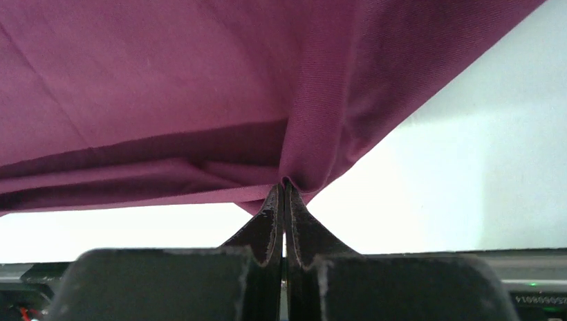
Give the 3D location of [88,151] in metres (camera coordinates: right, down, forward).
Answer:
(-0.145, -0.007, 0.222)

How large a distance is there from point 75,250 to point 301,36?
1.056ft

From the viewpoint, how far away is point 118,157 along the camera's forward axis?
218mm

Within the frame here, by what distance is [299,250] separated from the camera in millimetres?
75

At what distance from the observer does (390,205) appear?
0.184 metres

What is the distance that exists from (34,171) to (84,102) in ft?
0.355

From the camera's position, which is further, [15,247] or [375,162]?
[15,247]

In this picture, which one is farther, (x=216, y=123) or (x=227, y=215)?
(x=227, y=215)

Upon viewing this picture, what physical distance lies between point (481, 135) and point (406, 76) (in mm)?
51

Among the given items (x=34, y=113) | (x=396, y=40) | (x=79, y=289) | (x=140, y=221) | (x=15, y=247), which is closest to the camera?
(x=79, y=289)

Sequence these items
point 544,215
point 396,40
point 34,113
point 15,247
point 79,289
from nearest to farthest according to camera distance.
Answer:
point 79,289, point 396,40, point 544,215, point 34,113, point 15,247

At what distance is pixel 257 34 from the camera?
14.6cm

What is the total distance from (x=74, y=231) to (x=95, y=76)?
185 millimetres

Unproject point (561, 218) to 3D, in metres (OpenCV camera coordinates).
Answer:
(0.153, 0.032, 0.160)

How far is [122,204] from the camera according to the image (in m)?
0.231

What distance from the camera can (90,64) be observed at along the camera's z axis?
180mm

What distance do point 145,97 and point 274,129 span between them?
0.271 feet

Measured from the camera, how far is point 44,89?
199 millimetres

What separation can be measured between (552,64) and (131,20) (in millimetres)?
201

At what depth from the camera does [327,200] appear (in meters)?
0.194

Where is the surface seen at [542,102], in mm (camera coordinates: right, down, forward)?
(118, -27, 132)

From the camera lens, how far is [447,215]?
0.581ft
